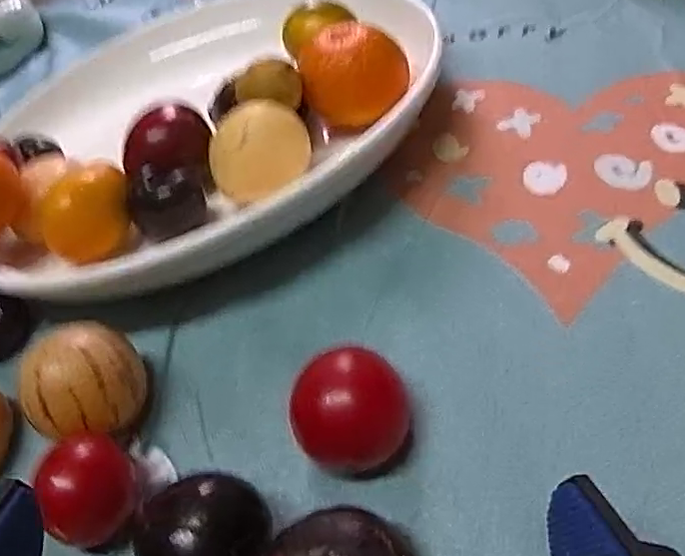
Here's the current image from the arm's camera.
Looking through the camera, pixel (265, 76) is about 22.8 cm away.
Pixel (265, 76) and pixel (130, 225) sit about 7.8 cm from each other.
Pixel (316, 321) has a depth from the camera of 19.5 cm.
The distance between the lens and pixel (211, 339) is 20.1 cm.
